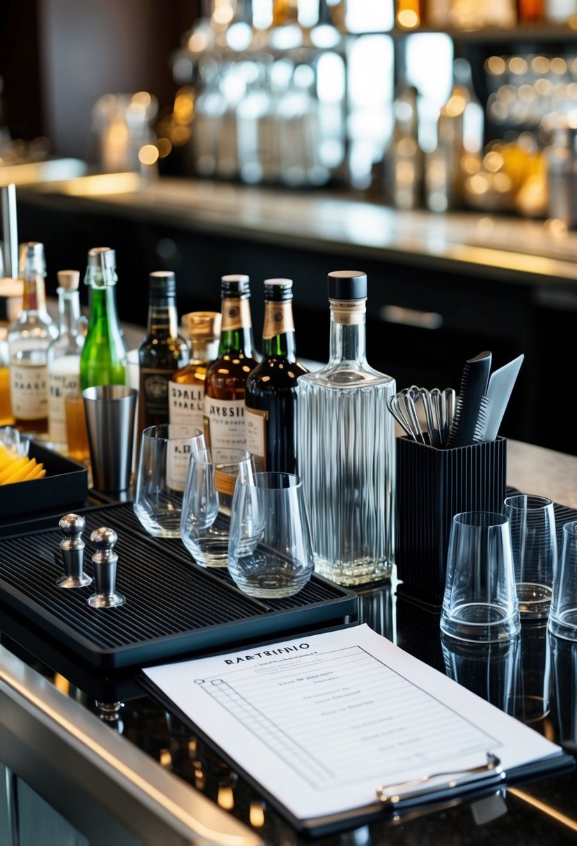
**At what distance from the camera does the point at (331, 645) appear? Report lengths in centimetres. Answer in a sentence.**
The point at (331, 645) is at a depth of 152.9cm.

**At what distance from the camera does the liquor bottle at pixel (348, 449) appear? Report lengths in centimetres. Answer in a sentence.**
The liquor bottle at pixel (348, 449) is at a depth of 164.9cm.

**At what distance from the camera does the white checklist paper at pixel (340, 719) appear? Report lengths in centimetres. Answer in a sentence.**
The white checklist paper at pixel (340, 719) is at a depth of 140.2cm.

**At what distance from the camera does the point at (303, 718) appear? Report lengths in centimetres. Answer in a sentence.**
The point at (303, 718) is at a depth of 140.4cm.

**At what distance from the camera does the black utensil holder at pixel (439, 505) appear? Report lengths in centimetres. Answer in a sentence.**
The black utensil holder at pixel (439, 505) is at a depth of 160.6cm.

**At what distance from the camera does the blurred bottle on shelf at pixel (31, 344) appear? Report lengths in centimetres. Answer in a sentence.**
The blurred bottle on shelf at pixel (31, 344) is at a depth of 207.8cm.

